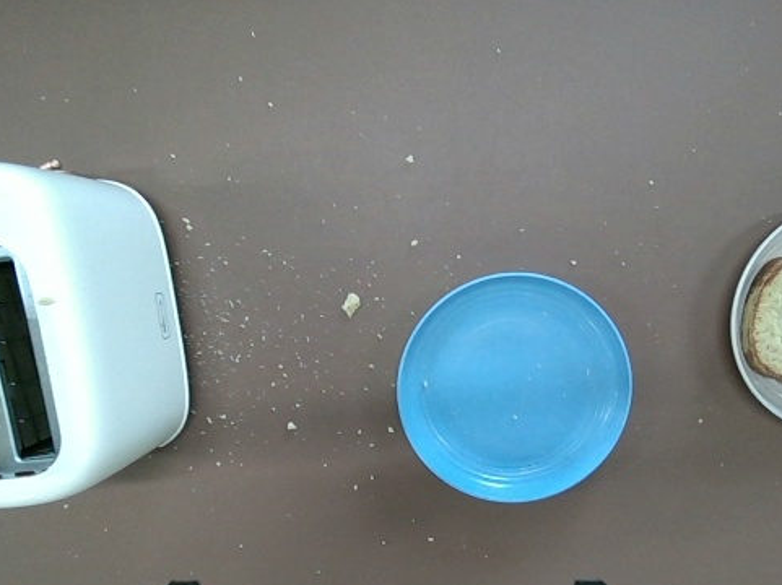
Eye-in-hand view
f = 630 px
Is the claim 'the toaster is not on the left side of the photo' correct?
no
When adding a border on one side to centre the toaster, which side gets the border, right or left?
left
